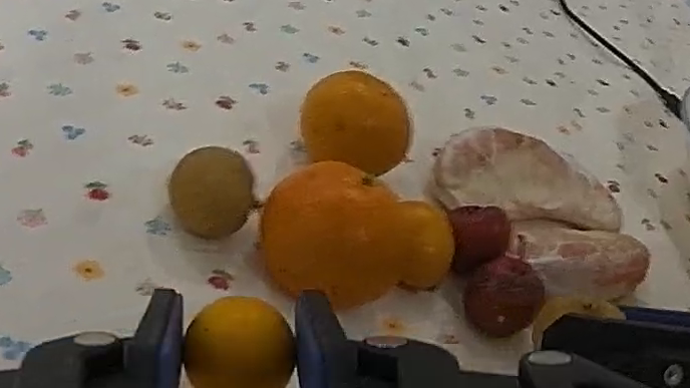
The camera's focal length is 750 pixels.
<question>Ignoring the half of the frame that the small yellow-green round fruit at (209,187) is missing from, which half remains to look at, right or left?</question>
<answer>Left.</answer>
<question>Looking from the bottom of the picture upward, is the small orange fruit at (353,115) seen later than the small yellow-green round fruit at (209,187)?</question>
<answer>Yes.</answer>
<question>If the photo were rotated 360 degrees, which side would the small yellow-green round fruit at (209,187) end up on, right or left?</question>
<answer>Left.</answer>
